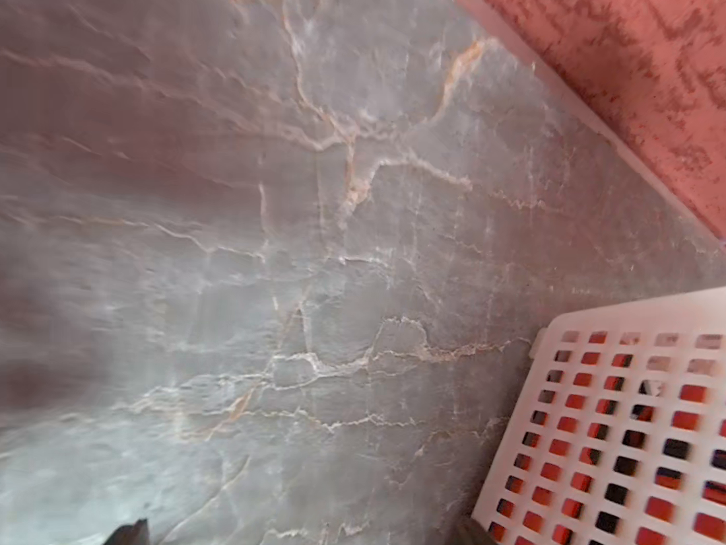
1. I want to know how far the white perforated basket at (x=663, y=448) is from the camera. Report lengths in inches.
That's 6.9 in.
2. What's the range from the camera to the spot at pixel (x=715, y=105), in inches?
Roughly 11.9 in.
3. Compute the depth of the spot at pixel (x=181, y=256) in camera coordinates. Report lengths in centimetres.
Somewhere near 12.2 cm.
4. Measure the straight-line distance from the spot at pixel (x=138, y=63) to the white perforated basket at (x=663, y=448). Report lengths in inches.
It's about 8.2 in.
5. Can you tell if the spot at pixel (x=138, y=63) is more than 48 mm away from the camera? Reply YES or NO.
YES
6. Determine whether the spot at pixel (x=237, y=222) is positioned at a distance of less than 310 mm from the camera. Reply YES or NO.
YES
